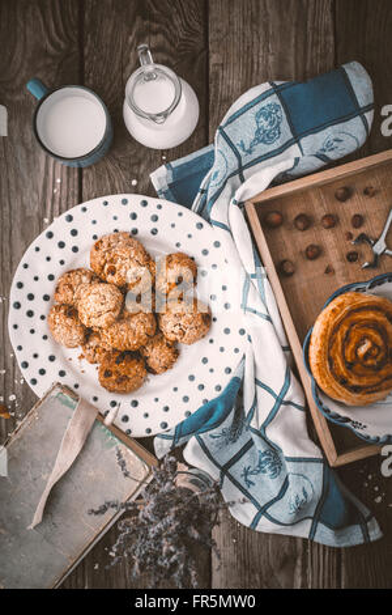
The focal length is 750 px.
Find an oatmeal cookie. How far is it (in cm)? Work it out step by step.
Location: (123, 262)
Opposite edges: (94, 244), (153, 281)
Size in the image = √((153 − 94)² + (281 − 244)²) = 70 px
Actual size ≈ 7.4 cm
Depth = focal length × actual size ÷ size in the image = 750 × 7.4 ÷ 70 = 79.3 cm
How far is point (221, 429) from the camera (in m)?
0.800
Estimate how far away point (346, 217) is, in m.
0.802
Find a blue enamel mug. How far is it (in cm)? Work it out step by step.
Location: (71, 123)
Opposite edges: (32, 79), (101, 157)
Size in the image = √((101 − 32)² + (157 − 79)²) = 104 px
Actual size ≈ 11.3 cm
Depth = focal length × actual size ÷ size in the image = 750 × 11.3 ÷ 104 = 81.5 cm
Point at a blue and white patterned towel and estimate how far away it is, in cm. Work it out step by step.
Location: (269, 389)
Opposite edges: (269, 83), (269, 530)
Size in the image = 530 − 83 = 447 px
Actual size ≈ 47.2 cm
Depth = focal length × actual size ÷ size in the image = 750 × 47.2 ÷ 447 = 79.2 cm
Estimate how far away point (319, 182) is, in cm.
78.1
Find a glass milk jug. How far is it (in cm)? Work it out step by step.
Location: (158, 105)
Opposite edges: (140, 45), (173, 147)
Size in the image = √((173 − 140)² + (147 − 45)²) = 107 px
Actual size ≈ 11.3 cm
Depth = focal length × actual size ÷ size in the image = 750 × 11.3 ÷ 107 = 79.2 cm
